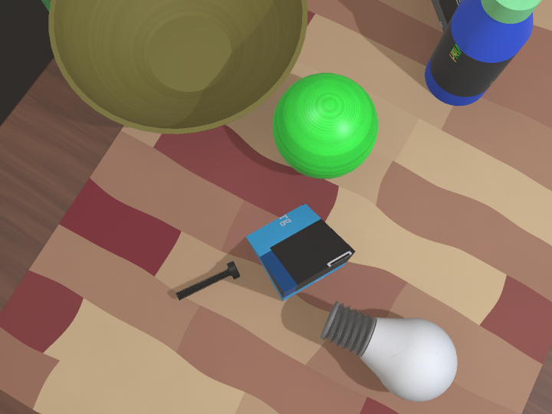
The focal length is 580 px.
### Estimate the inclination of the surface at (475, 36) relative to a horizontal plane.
Approximately 65°

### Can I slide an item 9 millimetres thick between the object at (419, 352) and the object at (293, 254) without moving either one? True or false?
True

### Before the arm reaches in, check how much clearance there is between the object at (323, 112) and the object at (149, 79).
Approximately 5 millimetres

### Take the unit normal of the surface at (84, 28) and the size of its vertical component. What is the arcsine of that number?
Approximately 40°

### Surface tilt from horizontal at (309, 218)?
Approximately 50°

